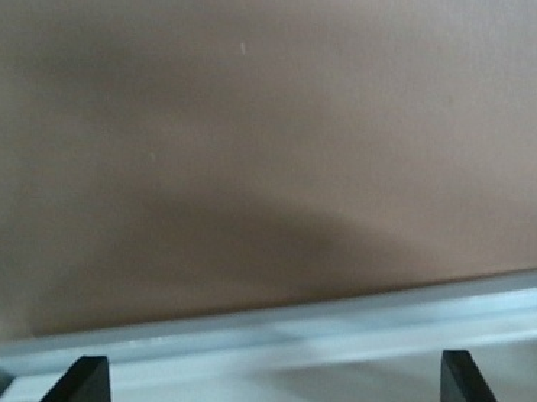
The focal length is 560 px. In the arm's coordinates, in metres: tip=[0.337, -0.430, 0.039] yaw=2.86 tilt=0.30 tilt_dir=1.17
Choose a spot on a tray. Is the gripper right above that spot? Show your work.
Tray: pixel (268, 370)
Where the gripper would land: (285, 313)
Offset right in the picture: about -0.005 m
Offset up in the picture: about -0.017 m
Picture right, in the arm's axes = (cos(yaw), sin(yaw)) = (cos(2.86), sin(2.86)) = (-0.961, 0.278)
Picture up, in the arm's axes = (-sin(yaw), cos(yaw)) = (-0.278, -0.961)
Move = offset right * picture right + offset up * picture up = -0.005 * (-0.961, 0.278) + (-0.017) * (-0.278, -0.961) = (0.010, 0.015) m
New position = tip + move = (0.337, -0.430) + (0.010, 0.015) = (0.347, -0.415) m
Distance to move = sqrt(0.010^2 + 0.015^2) = 0.018 m
Lined up (within 0.02 m)? 0.018 < 0.02, so yes
